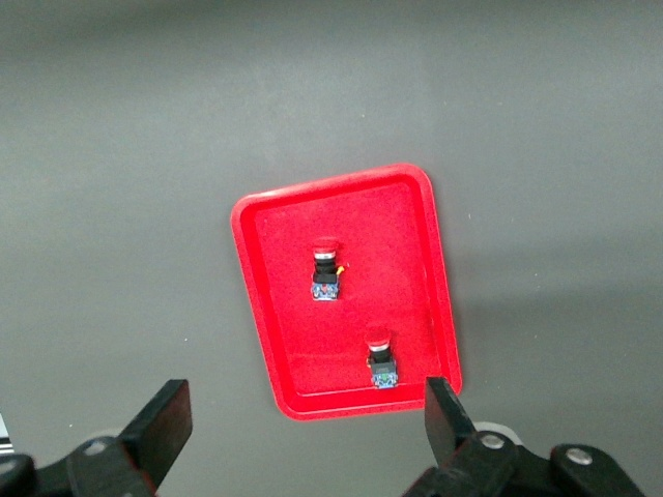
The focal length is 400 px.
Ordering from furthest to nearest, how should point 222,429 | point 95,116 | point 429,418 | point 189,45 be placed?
1. point 222,429
2. point 95,116
3. point 189,45
4. point 429,418

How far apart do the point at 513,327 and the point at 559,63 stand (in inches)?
13.18

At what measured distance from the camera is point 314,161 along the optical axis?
0.53m

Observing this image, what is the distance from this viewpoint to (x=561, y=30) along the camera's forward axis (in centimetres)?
46.4

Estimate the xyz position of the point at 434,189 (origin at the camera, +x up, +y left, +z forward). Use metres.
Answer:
(0.081, -0.129, 0.519)

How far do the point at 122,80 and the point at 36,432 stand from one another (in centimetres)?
60.3

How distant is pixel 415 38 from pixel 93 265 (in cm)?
55.5

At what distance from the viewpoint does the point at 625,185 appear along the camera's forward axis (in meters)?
0.49

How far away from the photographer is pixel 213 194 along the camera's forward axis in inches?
21.95

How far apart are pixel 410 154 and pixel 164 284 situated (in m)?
0.40

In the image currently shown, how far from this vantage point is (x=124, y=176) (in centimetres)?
56.9

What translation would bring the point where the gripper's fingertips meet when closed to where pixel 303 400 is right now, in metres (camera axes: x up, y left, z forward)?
(-0.157, 0.037, 0.432)

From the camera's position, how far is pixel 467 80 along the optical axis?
1.599 feet

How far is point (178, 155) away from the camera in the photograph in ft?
1.81

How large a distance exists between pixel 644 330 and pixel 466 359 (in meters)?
0.23

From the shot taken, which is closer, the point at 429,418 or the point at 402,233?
the point at 429,418

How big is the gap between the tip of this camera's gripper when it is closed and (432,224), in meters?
0.38

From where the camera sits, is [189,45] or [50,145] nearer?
[189,45]

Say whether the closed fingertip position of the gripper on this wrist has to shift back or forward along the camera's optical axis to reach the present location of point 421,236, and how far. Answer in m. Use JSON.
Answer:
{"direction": "forward", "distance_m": 0.361}

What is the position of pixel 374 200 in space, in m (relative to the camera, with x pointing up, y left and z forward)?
(0.069, -0.052, 0.529)

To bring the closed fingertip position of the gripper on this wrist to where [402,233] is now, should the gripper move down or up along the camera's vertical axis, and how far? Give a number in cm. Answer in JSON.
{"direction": "up", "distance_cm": 8.8}

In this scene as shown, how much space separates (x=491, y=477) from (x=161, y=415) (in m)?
0.10

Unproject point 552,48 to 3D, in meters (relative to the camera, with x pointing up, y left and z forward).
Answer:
(0.242, -0.257, 0.469)

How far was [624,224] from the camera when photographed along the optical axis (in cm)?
49.8

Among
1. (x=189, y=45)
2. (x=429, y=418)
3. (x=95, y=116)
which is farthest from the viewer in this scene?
(x=95, y=116)

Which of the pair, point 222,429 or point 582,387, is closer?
point 582,387

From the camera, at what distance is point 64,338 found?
0.64 meters
